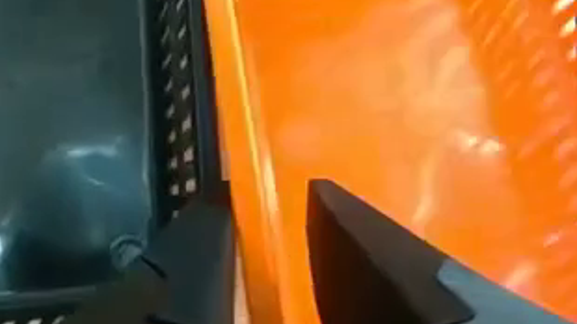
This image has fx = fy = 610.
1. Check whether the distance from the camera to pixel 384,289 exceeds 40 mm.
yes
2. Check whether the distance from the camera to pixel 546,291 exceeds 500 mm.
no
3. Check whether the distance from the camera to pixel 538,276 exceeds 190 mm.
yes
4. Check whether the distance from the camera to pixel 330,200 exceeds 200 mm.
no
5. Check whether the distance from the camera to pixel 343,233 exceeds 160 mm.
no
